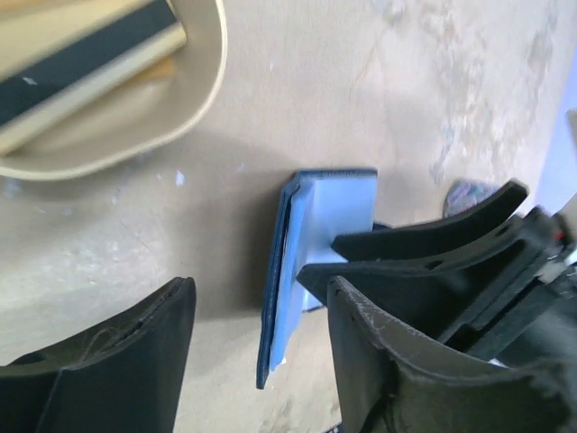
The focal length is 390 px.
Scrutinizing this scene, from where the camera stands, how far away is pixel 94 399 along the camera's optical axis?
0.065 metres

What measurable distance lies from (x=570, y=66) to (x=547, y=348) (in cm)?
57.8

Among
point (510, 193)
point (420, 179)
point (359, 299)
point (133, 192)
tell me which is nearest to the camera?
point (359, 299)

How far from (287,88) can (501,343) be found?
0.172m

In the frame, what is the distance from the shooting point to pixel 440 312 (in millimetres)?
187

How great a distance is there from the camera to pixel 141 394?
87 mm

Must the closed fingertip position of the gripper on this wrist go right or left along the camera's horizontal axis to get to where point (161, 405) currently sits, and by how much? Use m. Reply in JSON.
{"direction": "left", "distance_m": 0.024}

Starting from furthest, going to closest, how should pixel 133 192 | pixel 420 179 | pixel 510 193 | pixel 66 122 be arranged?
1. pixel 420 179
2. pixel 510 193
3. pixel 133 192
4. pixel 66 122

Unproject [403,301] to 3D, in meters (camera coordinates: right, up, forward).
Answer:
(0.058, -0.043, 0.195)

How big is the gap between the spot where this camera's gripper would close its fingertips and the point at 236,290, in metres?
0.094

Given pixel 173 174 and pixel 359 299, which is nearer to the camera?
pixel 359 299

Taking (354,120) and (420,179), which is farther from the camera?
(420,179)

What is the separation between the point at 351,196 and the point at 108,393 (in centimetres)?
22.6

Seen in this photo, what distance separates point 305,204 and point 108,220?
4.03 inches

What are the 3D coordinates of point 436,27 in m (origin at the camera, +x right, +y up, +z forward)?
(0.120, 0.154, 0.317)

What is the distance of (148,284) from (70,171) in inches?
3.51

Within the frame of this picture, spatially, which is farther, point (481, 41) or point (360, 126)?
point (481, 41)

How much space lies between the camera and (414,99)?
0.319 m

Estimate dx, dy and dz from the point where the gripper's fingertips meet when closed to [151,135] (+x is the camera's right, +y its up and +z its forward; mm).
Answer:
(-40, 56, -6)

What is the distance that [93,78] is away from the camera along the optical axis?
137 mm

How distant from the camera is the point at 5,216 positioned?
0.146m

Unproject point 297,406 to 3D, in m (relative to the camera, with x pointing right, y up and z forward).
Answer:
(0.007, -0.154, 0.313)

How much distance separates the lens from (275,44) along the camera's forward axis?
0.700ft

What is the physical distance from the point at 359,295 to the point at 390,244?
5.57 inches

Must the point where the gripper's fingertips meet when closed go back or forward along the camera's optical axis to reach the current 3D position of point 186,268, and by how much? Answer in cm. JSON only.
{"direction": "forward", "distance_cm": 6.1}

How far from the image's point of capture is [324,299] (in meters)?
0.223

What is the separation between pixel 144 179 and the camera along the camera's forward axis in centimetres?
18.1
